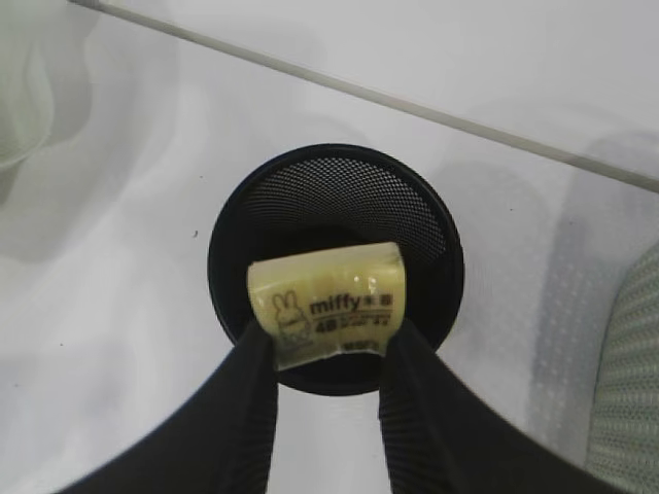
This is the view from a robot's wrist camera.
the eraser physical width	1.2 in
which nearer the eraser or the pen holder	the eraser
